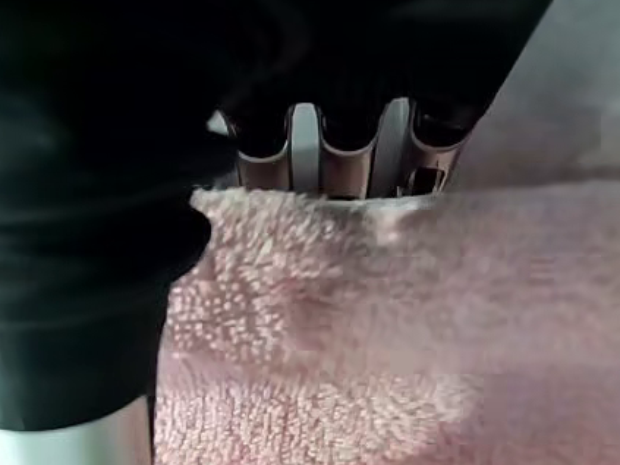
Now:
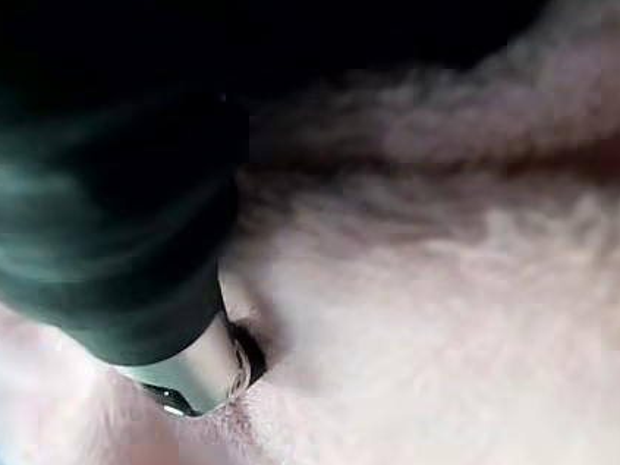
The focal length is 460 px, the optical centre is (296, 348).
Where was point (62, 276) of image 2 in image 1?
moved
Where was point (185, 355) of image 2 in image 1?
moved
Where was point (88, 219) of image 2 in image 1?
on the gripper
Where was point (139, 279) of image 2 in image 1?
moved
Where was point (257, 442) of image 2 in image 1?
out of view
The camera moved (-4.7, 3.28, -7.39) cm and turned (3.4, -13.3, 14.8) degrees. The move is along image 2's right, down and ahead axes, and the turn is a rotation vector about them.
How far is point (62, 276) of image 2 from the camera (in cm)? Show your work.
Same point in image 1: it moved, so can't triangulate
Depth ≈ 7.4 cm
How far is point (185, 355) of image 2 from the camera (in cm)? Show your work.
Same point in image 1: it moved, so can't triangulate
Depth ≈ 8.5 cm
